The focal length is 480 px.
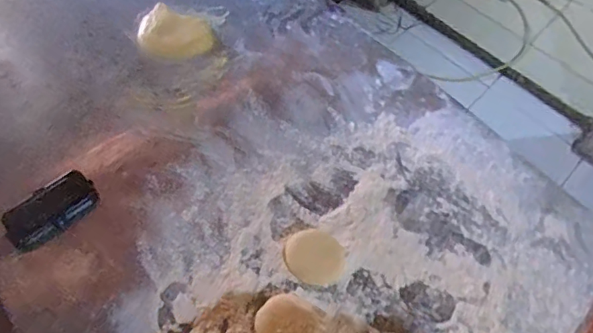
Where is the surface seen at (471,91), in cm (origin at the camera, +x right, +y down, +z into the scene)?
(71.5, -32.0, 210.5)

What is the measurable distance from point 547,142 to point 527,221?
4.964 feet

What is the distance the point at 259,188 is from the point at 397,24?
1852 mm

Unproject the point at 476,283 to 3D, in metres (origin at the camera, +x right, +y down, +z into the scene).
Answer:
(0.211, 0.138, 0.630)

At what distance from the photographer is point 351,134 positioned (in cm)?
69.7

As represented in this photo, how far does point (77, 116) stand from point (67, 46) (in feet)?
0.444

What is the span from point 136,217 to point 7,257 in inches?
6.12

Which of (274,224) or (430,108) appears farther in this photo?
(430,108)

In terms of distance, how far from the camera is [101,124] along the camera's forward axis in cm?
62.9

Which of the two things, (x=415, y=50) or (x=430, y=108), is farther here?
(x=415, y=50)

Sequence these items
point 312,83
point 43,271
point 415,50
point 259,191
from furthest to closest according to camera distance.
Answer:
1. point 415,50
2. point 312,83
3. point 259,191
4. point 43,271

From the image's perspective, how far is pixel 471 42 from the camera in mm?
2326

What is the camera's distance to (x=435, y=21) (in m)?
2.354

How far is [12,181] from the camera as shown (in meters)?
0.576

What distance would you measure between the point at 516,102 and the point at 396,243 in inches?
67.67

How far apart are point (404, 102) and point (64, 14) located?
1.826 ft

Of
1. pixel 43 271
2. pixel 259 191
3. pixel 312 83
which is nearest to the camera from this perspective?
pixel 43 271

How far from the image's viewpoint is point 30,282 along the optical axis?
0.529 metres

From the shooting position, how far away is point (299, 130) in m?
0.685

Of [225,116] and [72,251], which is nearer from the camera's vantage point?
[72,251]

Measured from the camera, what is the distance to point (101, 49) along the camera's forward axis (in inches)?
27.14

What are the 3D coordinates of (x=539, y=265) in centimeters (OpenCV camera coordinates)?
(29.4, 11.9, 65.6)

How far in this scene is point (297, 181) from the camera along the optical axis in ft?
2.122
